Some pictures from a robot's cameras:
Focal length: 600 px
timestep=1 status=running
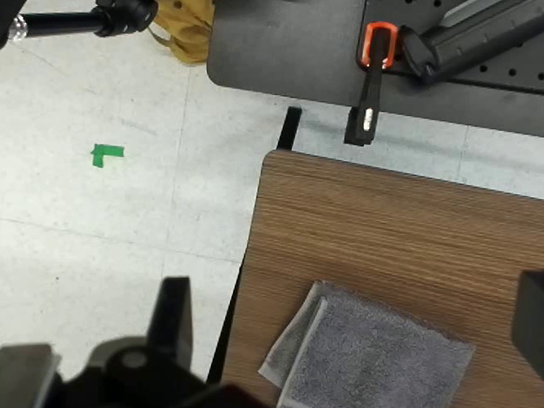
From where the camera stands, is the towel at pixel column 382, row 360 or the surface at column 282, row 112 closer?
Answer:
towel at pixel column 382, row 360
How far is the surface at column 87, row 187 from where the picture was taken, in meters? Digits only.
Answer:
1.50
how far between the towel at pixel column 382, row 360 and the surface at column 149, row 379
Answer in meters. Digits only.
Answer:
0.52
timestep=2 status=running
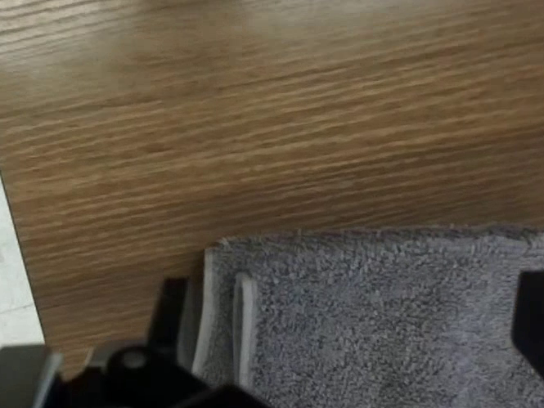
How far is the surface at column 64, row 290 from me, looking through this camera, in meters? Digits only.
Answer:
0.27
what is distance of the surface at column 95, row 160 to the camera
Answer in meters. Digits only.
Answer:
0.27
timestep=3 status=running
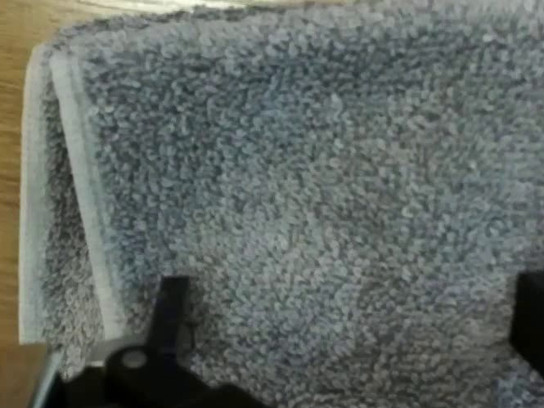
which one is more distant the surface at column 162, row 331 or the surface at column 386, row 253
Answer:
surface at column 386, row 253
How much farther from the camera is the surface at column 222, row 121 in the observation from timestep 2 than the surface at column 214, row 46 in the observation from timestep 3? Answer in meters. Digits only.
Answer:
0.12
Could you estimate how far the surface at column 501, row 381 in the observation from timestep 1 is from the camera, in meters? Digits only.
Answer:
0.63
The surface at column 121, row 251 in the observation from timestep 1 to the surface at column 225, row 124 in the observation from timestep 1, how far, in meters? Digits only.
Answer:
0.42
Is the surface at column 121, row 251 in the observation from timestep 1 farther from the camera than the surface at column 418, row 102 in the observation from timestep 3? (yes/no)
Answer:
yes
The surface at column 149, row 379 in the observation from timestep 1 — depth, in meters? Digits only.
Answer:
0.11
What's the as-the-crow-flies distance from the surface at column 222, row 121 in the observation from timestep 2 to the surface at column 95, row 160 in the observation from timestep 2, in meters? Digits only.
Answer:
0.06
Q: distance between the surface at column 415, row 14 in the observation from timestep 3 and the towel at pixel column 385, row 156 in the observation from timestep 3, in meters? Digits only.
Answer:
0.04
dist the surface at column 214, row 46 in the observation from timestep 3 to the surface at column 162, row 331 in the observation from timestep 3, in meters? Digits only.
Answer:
0.07
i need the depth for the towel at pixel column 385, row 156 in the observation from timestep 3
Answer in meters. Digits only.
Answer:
0.16
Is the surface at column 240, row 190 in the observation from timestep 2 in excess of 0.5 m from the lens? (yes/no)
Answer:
no
